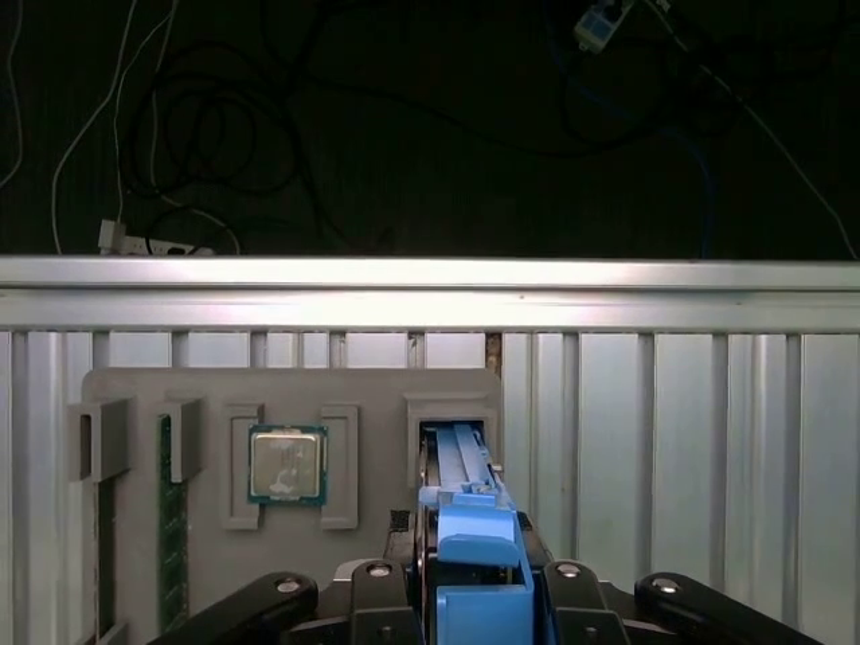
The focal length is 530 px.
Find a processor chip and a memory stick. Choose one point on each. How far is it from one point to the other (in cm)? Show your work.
Processor chip: pixel (285, 465), depth ≈ 25.3 cm
Memory stick: pixel (167, 524), depth ≈ 24.3 cm
Difference across the image ≈ 5.8 cm
Depth difference = 25.3 − 24.3 = 1.0 cm
Distance = √(difference across the image² + depth difference²) = √(5.8² + 1.0²) = 5.9 cm
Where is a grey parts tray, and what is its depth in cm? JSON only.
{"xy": [202, 390], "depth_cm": 26.3}
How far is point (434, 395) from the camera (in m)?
0.26
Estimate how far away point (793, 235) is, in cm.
113.5
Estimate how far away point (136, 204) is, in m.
1.09
